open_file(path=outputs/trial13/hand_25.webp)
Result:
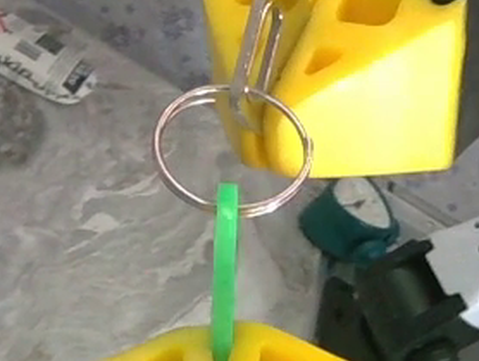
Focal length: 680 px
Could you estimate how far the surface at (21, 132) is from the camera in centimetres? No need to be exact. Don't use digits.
Sixty centimetres.

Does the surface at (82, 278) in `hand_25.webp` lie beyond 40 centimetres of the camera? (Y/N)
Y.

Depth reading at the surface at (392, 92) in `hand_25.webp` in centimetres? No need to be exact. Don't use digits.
Eleven centimetres.

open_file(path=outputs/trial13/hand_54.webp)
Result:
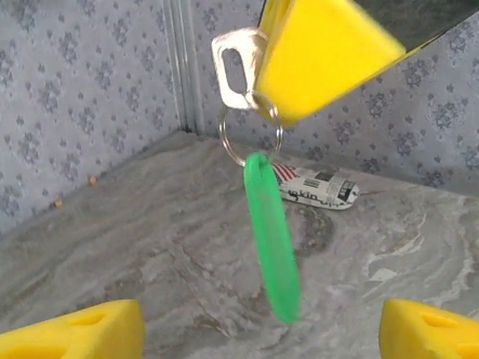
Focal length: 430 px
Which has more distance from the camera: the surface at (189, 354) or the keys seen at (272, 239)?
The surface at (189, 354).

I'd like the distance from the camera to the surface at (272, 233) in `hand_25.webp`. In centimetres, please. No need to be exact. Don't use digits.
Sixty-eight centimetres.

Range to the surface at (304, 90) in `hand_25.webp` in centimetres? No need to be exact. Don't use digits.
Eleven centimetres.

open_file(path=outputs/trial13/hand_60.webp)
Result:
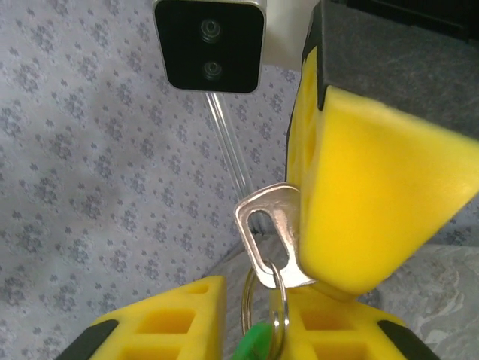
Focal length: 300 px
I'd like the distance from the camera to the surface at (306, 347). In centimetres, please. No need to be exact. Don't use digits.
Six centimetres.

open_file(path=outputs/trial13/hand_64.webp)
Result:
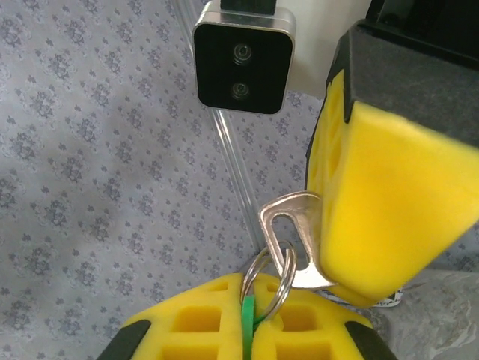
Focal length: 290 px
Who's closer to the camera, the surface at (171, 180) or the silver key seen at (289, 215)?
The silver key seen at (289, 215).

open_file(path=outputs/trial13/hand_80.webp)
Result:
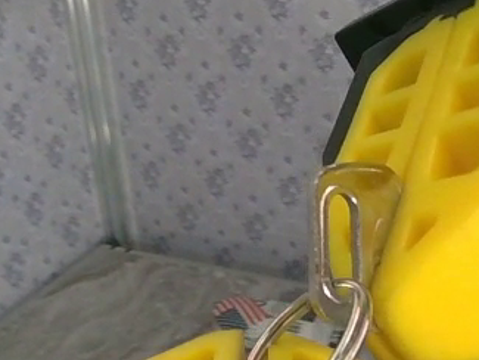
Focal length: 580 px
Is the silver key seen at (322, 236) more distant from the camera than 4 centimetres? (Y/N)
Y.

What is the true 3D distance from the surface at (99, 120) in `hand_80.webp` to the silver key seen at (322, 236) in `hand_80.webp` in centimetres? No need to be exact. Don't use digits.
Eighty-four centimetres.

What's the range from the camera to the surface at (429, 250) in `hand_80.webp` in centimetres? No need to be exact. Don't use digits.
Eight centimetres.

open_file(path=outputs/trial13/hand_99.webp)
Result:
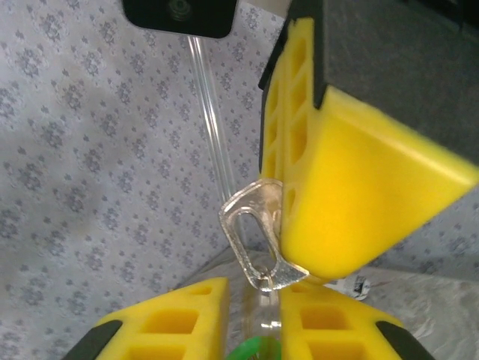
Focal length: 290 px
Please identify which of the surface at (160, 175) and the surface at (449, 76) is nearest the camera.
The surface at (449, 76).

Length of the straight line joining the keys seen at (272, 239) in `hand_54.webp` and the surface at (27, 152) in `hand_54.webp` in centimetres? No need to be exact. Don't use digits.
Sixty-six centimetres.

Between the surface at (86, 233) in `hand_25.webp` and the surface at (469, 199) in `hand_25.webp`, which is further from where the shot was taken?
The surface at (469, 199) in `hand_25.webp`.

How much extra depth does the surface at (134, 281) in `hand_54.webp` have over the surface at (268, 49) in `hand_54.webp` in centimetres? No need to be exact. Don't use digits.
Forty-two centimetres.

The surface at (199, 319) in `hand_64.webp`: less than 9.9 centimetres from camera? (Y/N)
Y.

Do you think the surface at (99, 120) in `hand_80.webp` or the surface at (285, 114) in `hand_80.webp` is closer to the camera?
The surface at (285, 114) in `hand_80.webp`.

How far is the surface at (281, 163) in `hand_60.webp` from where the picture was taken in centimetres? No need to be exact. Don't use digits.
Eighty-four centimetres.

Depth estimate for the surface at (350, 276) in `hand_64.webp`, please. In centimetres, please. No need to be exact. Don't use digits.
Six centimetres.

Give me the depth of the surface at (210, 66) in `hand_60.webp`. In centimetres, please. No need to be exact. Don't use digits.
Twelve centimetres.

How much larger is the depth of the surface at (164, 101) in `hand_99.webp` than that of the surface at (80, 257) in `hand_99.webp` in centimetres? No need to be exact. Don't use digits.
Eighteen centimetres.

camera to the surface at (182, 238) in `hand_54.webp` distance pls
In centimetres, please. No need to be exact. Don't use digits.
Sixty-one centimetres.

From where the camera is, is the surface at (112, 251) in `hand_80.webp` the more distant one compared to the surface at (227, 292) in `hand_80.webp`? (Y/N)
Y.

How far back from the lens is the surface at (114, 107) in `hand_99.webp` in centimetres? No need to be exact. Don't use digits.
Sixty-five centimetres.

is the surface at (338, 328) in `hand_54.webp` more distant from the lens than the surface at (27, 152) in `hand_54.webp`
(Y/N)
N.

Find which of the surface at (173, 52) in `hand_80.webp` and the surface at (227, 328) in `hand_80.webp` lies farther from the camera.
The surface at (173, 52) in `hand_80.webp`.

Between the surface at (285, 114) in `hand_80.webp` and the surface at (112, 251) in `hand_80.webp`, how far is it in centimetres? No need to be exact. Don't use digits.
Thirty-five centimetres.

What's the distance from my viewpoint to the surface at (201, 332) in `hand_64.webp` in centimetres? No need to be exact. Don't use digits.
Six centimetres.

